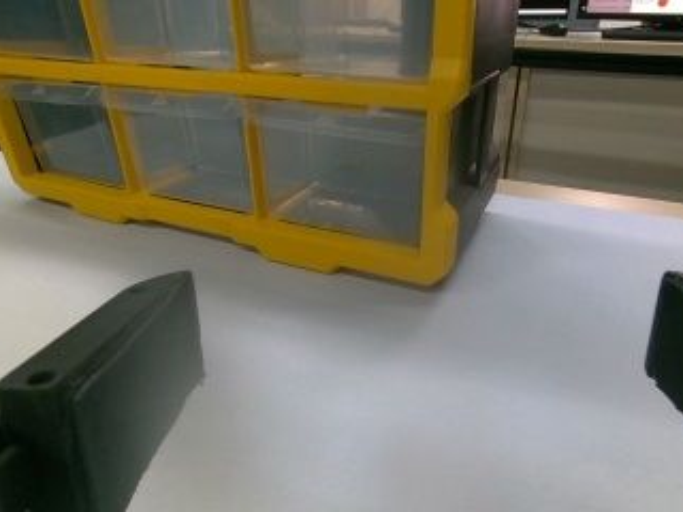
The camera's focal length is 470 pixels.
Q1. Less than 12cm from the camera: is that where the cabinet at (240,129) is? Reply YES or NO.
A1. NO.

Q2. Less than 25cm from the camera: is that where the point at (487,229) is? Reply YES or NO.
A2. NO.

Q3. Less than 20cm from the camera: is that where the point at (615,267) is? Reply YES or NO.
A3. NO.

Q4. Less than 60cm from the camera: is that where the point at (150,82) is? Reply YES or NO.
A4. YES.

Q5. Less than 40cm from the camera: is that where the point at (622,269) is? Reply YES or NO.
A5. YES.

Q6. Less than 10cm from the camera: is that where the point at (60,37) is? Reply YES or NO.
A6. NO.

